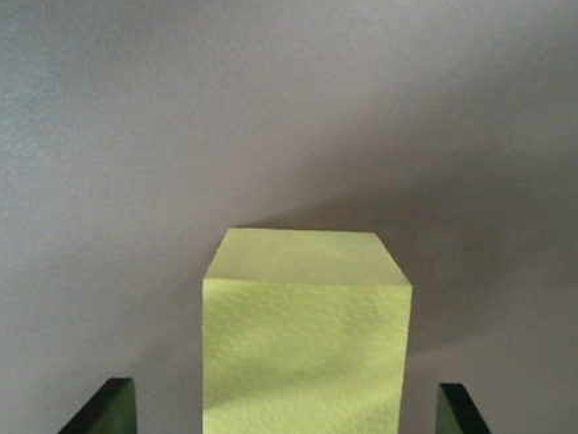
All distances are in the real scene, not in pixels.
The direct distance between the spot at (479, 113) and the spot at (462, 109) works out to 0.7 centimeters.
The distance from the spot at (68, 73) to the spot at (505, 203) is 17.3 centimeters.
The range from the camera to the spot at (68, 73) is 18.8 centimeters.
